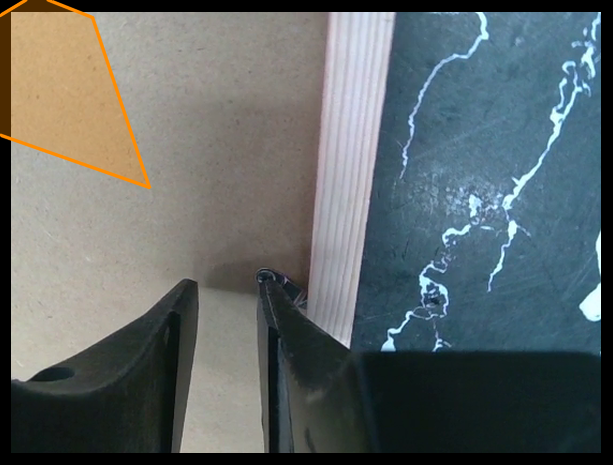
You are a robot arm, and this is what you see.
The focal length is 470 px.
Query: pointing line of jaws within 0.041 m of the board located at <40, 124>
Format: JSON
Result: {"value": false}
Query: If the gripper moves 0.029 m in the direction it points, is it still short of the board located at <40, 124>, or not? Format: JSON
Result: {"value": true}
